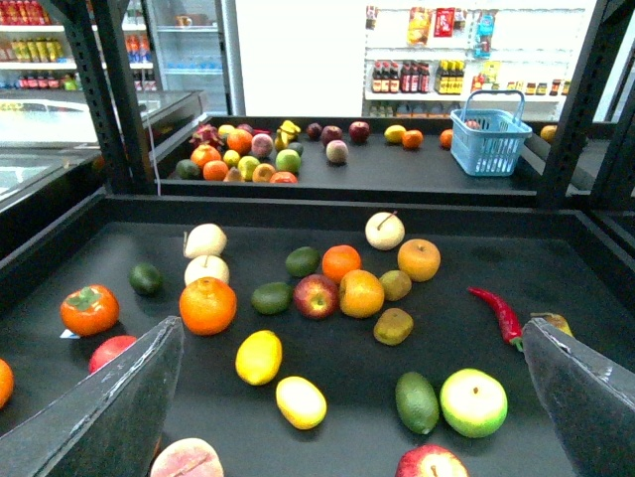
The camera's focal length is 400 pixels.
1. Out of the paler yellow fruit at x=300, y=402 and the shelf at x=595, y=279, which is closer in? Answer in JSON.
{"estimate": "paler yellow fruit"}
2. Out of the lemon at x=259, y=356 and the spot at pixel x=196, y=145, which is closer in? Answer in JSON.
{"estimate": "lemon at x=259, y=356"}
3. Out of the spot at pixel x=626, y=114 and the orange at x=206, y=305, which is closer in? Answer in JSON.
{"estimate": "orange at x=206, y=305"}
